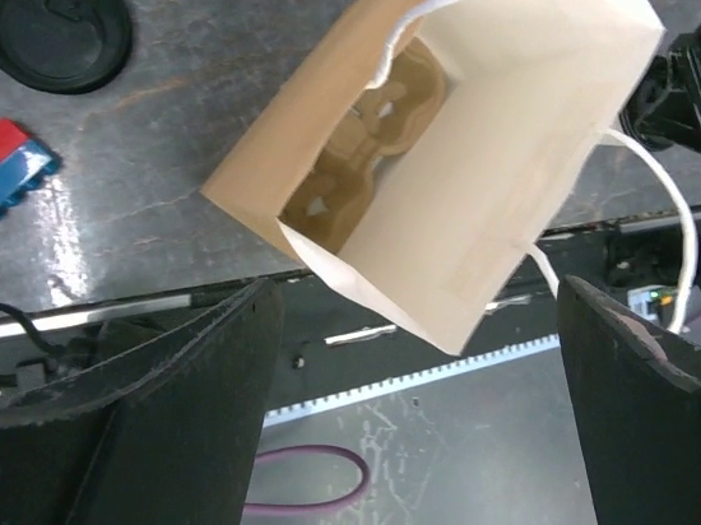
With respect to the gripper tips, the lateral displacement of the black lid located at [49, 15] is 25 cm left.
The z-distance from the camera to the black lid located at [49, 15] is 37 cm.
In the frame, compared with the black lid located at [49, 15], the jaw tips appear lower.
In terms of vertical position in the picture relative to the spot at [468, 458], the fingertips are further up.
